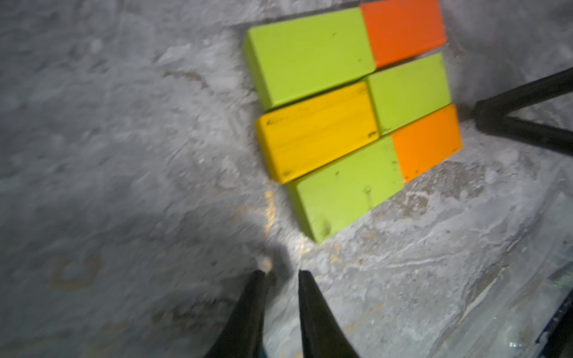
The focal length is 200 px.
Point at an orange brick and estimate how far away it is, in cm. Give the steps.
Location: (428, 139)
Opposite edges: (417, 120), (438, 163)
Span in the image = √((438 − 417)² + (163 − 120)²) = 48 px
Actual span ≈ 2.8 cm
Distance = focal length × actual span / span in the image = 200 × 2.8 / 48 = 11.7 cm
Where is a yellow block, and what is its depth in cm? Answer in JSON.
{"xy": [309, 133], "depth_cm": 9.2}
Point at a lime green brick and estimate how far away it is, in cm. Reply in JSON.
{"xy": [305, 55], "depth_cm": 9.1}
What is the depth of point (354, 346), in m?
0.119
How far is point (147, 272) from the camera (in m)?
0.081
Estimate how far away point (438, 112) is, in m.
0.119
